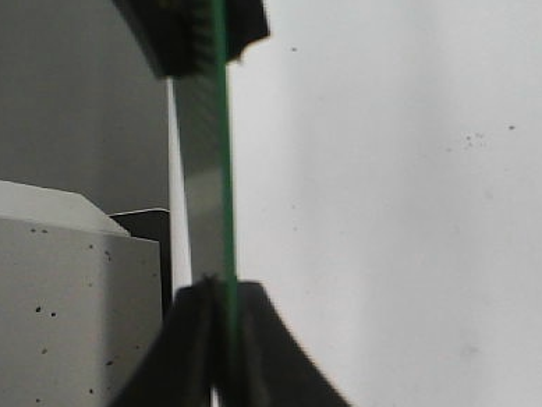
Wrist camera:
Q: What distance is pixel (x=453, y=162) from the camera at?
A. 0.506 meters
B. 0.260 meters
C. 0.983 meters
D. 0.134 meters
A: B
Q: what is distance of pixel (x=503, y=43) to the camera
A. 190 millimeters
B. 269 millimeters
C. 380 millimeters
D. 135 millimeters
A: B
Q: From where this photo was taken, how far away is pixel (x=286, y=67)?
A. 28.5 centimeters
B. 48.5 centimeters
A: A
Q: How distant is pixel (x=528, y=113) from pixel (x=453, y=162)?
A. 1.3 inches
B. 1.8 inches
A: A
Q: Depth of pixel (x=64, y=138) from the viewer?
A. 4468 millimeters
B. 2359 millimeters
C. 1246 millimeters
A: C
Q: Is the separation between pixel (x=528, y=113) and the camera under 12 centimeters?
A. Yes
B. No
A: B
